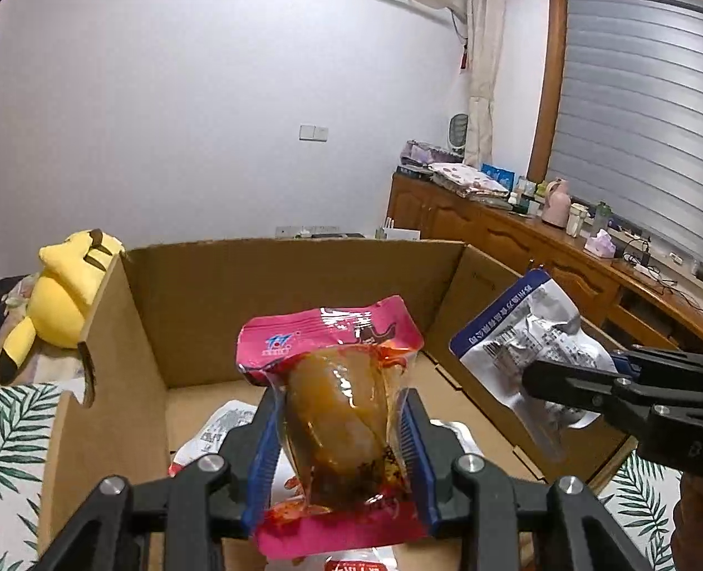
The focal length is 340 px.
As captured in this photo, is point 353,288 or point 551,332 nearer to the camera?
point 551,332

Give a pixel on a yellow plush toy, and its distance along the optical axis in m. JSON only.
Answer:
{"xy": [62, 298], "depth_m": 0.531}

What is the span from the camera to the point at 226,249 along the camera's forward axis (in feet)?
0.755

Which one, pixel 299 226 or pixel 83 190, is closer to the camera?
pixel 83 190

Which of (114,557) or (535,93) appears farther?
(535,93)

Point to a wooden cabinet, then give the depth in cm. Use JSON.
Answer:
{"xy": [508, 241], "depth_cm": 148.3}

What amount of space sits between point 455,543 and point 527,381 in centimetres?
12.5

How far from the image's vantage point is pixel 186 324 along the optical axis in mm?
237

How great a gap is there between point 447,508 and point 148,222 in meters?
1.957

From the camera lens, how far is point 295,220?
2.058m

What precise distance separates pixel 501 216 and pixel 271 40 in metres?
1.504

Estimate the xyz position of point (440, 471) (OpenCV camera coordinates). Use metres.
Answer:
(0.022, 0.045, 0.073)

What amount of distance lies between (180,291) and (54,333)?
601 mm

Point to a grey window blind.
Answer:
(663,108)

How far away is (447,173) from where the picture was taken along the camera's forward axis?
1733 millimetres

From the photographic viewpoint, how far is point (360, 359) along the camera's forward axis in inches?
4.58

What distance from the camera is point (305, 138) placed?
183.5 centimetres

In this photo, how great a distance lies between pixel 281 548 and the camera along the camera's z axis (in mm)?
86

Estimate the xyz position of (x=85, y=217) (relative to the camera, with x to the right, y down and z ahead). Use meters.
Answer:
(-1.412, -0.397, 1.400)

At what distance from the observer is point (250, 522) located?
6.2cm
